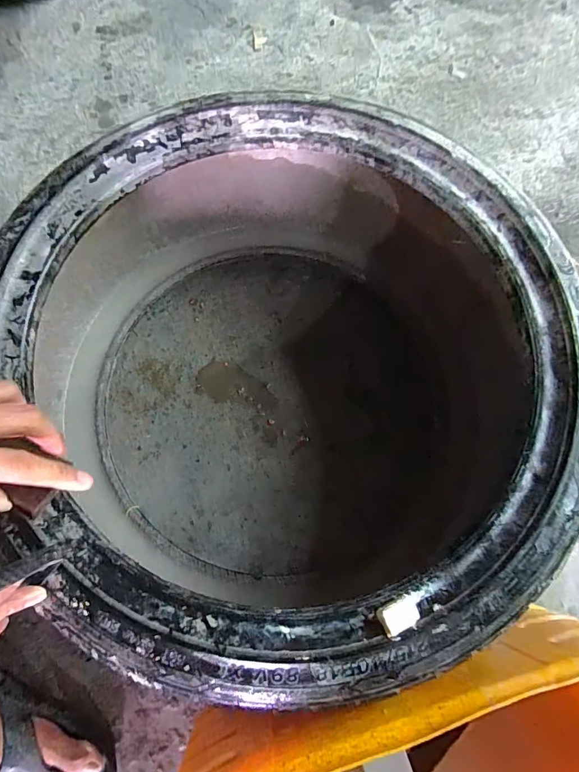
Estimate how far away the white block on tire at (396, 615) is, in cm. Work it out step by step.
Edge pixels: (378, 620), (418, 600)
Real size ≈ 3.3 cm
Size in pixels = sqrt((418 - 378)^2 + (620 - 600)^2) = 45 px
Focal length ≈ 400 px
Distance from the camera = focal length * real size / size in pixels = 400 * 3.3 / 45 = 29.3 cm
